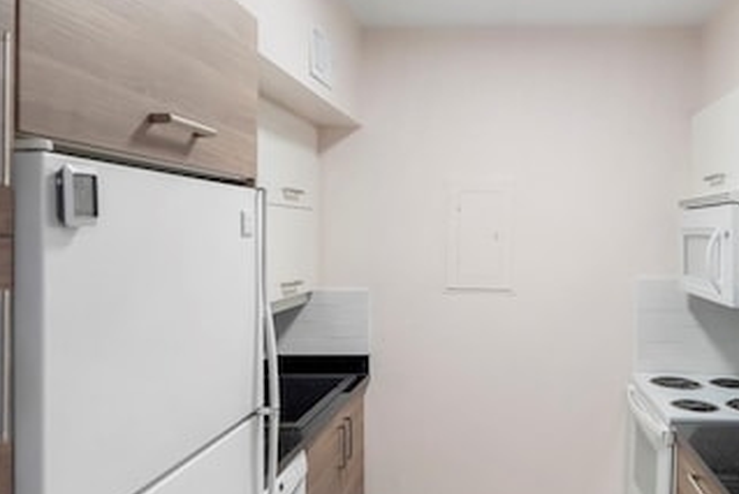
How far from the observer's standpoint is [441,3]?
290 cm

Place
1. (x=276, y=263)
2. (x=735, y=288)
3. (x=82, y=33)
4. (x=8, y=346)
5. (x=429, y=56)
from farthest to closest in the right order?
1. (x=429, y=56)
2. (x=276, y=263)
3. (x=735, y=288)
4. (x=82, y=33)
5. (x=8, y=346)

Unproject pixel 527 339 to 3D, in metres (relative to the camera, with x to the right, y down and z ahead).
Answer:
(0.78, 0.45, 3.18)

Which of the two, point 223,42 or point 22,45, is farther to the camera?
point 223,42

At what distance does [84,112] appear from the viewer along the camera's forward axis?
3.66ft

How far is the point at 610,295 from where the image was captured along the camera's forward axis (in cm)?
309

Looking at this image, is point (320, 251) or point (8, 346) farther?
point (320, 251)

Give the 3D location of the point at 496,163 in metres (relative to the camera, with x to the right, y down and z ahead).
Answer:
(0.63, -0.41, 3.20)

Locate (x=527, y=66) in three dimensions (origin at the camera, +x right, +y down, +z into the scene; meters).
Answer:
(0.77, -0.88, 3.15)

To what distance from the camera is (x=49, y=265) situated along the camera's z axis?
101cm

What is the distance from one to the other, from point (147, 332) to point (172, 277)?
129mm

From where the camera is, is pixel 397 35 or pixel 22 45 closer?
pixel 22 45

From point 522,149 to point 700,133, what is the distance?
0.85 metres

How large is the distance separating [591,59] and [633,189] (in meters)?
0.66

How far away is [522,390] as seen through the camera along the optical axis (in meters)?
3.19

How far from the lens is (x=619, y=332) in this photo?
10.1 ft

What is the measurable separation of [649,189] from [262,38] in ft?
6.44

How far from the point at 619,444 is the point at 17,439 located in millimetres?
2750

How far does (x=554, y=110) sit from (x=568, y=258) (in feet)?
2.38

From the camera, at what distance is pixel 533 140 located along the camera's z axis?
10.4 ft

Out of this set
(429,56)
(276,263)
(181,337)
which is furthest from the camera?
(429,56)

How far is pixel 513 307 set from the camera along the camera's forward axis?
319cm

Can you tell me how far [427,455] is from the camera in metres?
3.30
